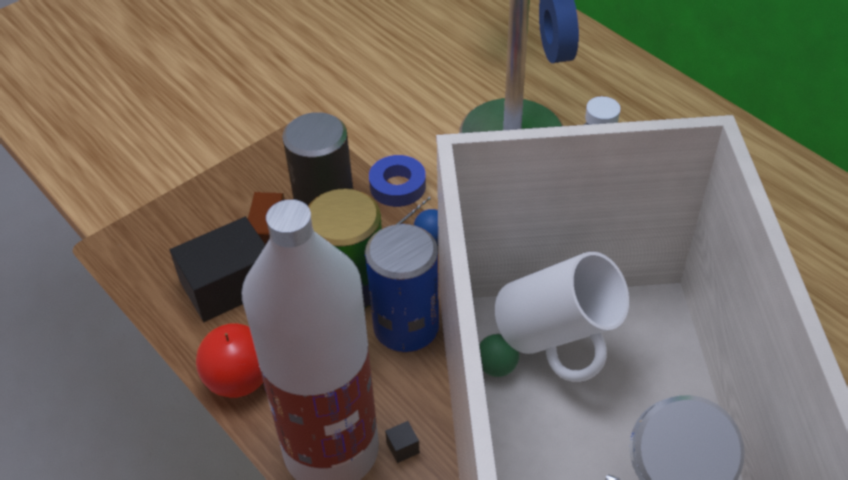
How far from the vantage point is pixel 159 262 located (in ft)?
3.488

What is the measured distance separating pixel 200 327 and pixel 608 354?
40.7 cm

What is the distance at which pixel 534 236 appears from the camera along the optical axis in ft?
3.128

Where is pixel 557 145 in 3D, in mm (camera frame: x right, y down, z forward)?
(116, -82, 866)

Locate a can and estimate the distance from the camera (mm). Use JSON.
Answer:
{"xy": [403, 287], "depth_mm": 898}

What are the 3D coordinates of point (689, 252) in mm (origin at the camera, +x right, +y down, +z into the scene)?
(263, 12, 987)

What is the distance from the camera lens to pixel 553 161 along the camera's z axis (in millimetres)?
880

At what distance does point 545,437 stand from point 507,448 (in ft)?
0.121

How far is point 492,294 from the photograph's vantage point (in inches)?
40.01

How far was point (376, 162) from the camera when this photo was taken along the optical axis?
113.0 centimetres

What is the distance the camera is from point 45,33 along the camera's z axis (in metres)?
1.336

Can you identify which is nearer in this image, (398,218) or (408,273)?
(408,273)

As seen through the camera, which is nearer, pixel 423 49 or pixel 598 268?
pixel 598 268

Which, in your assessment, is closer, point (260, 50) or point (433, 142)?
point (433, 142)

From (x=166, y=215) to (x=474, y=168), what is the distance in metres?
0.405

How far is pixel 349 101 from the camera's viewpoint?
4.036 feet

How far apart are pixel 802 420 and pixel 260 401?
48.3cm

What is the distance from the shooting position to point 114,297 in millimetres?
1033
